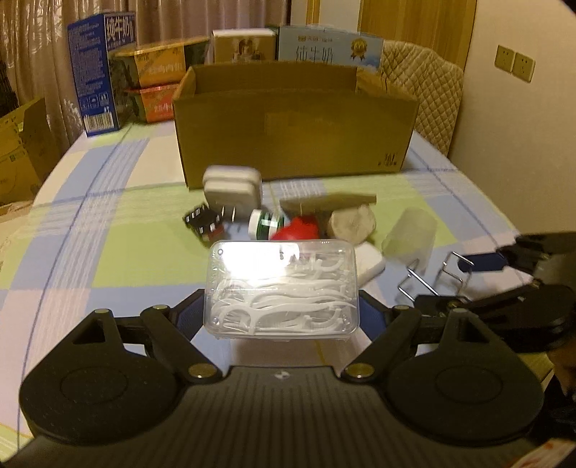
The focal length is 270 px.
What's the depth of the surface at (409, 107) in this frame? roughly 32.4 cm
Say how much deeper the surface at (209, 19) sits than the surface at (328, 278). roughly 93.3 cm
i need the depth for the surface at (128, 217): roughly 30.4 cm
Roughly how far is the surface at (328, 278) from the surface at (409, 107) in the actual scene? roughly 31.4 cm
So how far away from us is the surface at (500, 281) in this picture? roughly 24.9 cm
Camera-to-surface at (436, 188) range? roughly 38.9 cm
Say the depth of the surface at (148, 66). roughly 40.8 cm
